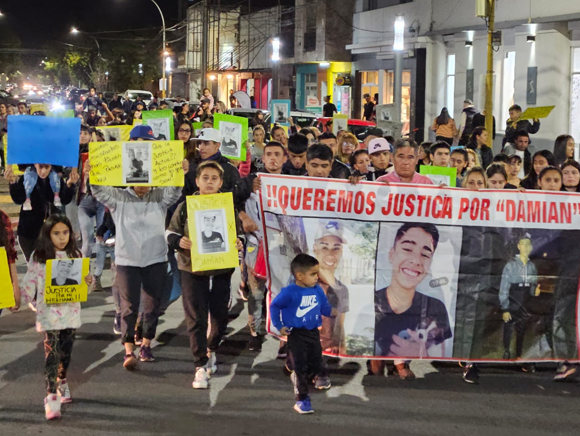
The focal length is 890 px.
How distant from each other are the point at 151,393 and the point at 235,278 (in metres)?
4.67

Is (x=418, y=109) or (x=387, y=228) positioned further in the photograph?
(x=418, y=109)

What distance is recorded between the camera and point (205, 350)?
22.5 ft

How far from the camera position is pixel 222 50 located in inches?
2420

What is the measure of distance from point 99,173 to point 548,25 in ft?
65.2

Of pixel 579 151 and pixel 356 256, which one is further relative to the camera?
pixel 579 151

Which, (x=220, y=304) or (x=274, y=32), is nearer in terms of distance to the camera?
(x=220, y=304)

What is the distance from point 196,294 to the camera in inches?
268

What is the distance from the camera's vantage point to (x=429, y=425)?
594 centimetres

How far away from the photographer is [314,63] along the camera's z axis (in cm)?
4367

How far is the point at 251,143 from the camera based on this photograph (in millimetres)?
13758

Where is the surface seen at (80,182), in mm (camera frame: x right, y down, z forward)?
(-2278, -383, 9686)

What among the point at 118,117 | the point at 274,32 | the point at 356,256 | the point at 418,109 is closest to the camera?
the point at 356,256

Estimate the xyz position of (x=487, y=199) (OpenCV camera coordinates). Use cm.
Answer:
(154, -15, 702)

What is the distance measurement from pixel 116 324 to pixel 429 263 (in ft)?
10.1

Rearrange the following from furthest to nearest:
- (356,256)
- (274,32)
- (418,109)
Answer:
(274,32) > (418,109) > (356,256)

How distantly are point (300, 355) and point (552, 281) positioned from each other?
222 cm

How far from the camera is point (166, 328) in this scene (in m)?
8.62

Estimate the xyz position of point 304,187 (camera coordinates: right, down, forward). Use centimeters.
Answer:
(12, -24, 699)

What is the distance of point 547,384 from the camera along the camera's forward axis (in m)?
6.96

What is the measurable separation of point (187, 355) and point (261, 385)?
40.4 inches

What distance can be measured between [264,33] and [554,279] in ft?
155

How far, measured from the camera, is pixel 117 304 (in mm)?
7710
